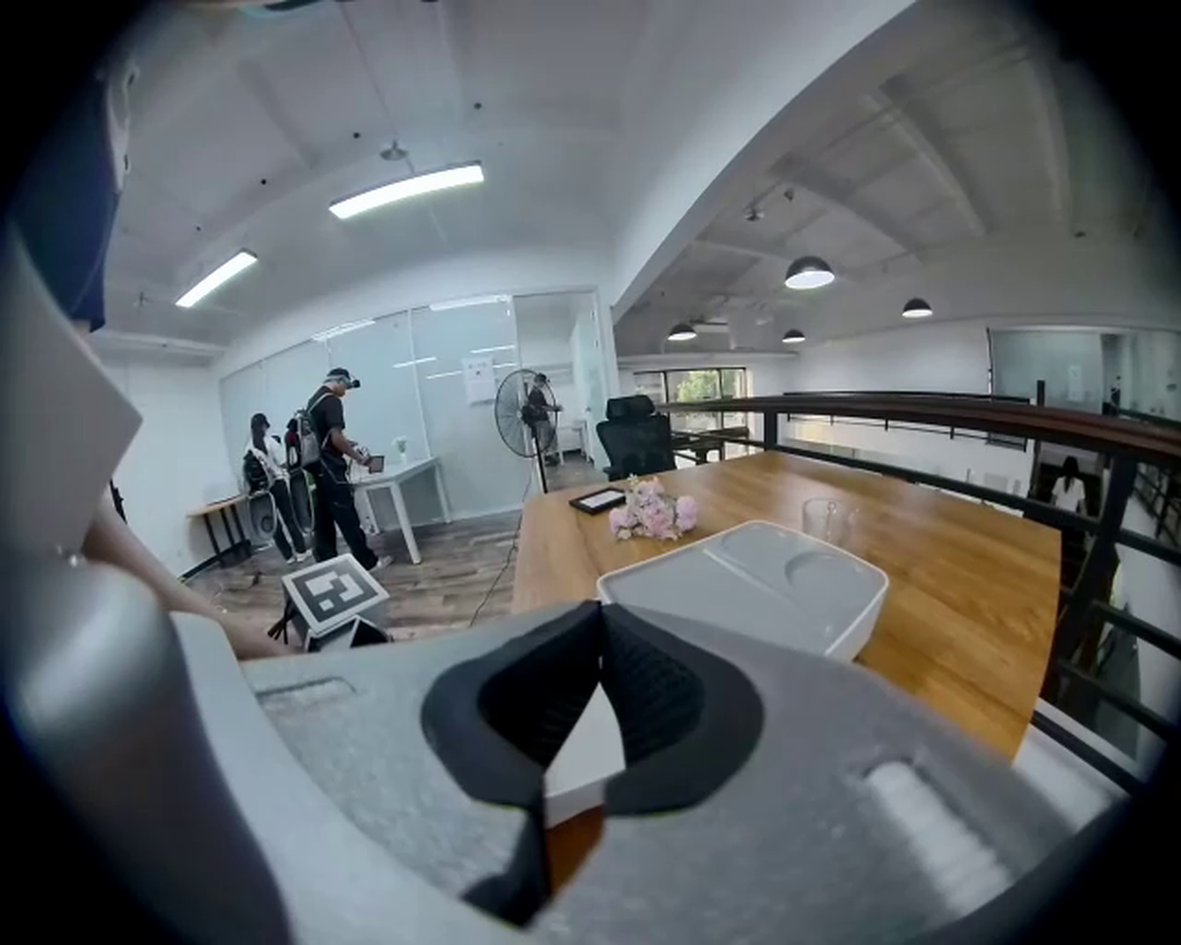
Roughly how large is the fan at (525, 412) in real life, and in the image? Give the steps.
Physical span ≈ 87.6 cm
Edge pixels: (520, 454), (531, 370)
Span in the image = √((531 - 520)² + (454 - 370)²) = 85 px
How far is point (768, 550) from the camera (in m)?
0.296
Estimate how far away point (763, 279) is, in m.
4.149
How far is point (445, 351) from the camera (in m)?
2.752
